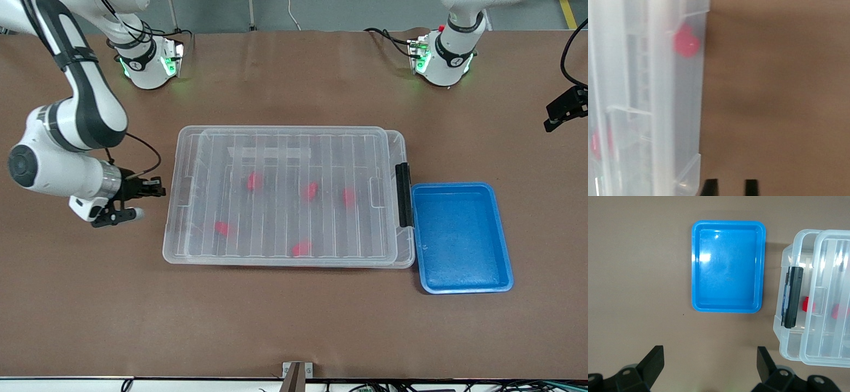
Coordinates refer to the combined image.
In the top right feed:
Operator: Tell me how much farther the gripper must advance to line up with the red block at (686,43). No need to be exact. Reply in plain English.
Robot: The forward distance from the fingertips along the tool axis to the red block at (686,43) is 16 centimeters.
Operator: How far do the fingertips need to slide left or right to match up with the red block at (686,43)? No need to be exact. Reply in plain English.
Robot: Measured sideways from the fingers, the position of the red block at (686,43) is 6 centimeters to the left.
